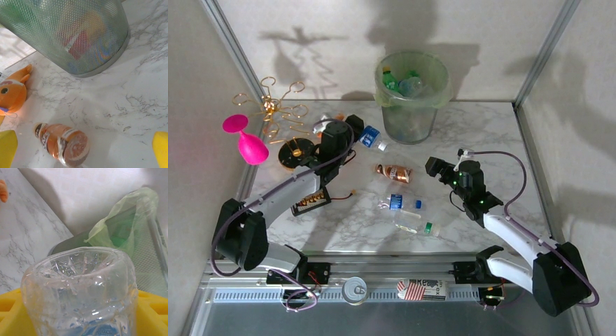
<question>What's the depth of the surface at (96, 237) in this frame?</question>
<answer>0.265 m</answer>
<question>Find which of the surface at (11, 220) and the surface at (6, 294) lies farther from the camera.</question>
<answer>the surface at (11, 220)</answer>
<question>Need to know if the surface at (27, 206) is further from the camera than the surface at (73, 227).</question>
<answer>no</answer>
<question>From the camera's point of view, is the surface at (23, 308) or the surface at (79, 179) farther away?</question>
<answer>the surface at (79, 179)</answer>
